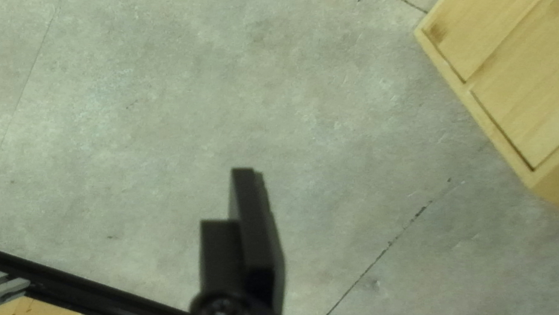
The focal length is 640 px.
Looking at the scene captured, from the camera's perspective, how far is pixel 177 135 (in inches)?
17.35

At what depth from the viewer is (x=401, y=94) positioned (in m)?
0.45

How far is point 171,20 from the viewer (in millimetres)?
393

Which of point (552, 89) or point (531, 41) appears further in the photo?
point (531, 41)

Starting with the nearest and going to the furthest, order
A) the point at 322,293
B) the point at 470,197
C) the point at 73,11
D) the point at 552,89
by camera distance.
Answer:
the point at 552,89 < the point at 73,11 < the point at 470,197 < the point at 322,293

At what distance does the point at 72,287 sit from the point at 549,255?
0.39 m

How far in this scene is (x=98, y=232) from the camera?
0.48 metres

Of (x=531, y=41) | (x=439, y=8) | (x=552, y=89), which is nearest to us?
(x=552, y=89)

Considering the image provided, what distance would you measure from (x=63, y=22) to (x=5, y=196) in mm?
146

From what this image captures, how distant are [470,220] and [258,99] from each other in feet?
0.67

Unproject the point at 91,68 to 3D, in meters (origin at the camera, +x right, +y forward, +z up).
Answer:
(-0.120, 0.402, 0.057)

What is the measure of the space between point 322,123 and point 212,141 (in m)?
0.08

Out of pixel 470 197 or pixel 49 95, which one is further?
pixel 470 197

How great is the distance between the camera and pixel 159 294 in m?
0.53

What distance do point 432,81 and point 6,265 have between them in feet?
1.11

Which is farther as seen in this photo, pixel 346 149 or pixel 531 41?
pixel 346 149

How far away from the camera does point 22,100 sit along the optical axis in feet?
1.33

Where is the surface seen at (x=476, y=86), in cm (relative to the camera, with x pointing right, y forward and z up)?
(9.7, 34.5, 3.5)

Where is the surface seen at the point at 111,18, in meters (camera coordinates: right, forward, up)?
(-0.103, 0.386, 0.085)

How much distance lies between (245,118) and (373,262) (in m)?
0.18

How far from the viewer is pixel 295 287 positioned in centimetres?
54.5

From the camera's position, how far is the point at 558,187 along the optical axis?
29.2cm

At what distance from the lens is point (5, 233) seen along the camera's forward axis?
0.47m
